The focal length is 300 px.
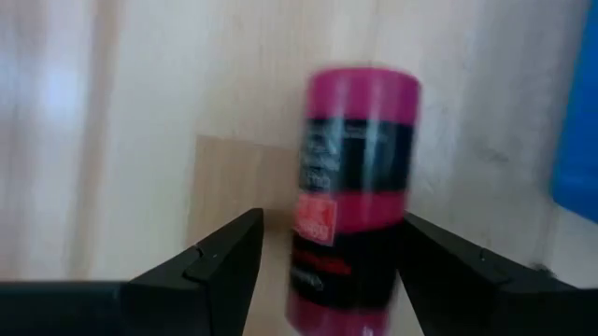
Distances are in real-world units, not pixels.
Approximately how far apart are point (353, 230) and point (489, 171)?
6.0cm

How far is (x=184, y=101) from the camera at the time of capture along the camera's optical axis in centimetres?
10.8

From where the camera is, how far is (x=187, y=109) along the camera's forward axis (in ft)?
0.353

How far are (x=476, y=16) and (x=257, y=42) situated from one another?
75mm

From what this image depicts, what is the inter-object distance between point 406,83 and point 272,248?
71 mm

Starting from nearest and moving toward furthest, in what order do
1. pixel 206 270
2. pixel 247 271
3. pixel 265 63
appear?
pixel 206 270
pixel 247 271
pixel 265 63

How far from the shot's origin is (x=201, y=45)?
4.17 inches

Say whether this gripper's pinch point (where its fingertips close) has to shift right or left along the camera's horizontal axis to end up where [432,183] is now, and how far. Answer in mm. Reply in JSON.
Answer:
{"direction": "right", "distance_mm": 36}

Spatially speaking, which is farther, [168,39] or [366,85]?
[168,39]

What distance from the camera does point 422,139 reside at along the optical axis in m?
0.106

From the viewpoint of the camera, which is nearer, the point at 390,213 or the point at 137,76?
the point at 390,213

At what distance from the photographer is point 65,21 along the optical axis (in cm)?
10.7

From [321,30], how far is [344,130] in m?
0.046

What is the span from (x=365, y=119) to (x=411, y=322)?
0.264 feet

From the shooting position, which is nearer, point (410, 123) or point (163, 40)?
point (410, 123)

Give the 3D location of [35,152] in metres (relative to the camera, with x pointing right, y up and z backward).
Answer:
(-0.097, 0.006, -0.111)

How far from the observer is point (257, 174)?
109 mm

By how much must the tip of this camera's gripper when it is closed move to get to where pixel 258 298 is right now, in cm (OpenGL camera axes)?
(-2.6, -2.9, -0.3)

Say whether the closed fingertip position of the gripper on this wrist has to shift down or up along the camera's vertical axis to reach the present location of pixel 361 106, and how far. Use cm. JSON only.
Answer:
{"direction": "up", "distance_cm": 3.4}

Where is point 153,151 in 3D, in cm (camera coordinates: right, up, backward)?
(-5.3, 0.7, -10.9)

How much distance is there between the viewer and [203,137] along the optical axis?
10.8 cm

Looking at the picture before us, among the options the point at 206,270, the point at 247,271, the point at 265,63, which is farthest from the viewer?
the point at 265,63

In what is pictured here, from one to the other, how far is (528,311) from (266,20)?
10.5 centimetres

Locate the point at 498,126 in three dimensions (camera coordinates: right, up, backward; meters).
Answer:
(0.069, 0.015, -0.104)

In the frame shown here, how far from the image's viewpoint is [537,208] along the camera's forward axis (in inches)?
4.16

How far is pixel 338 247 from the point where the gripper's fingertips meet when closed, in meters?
0.029

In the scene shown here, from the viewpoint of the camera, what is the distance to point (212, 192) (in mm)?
110
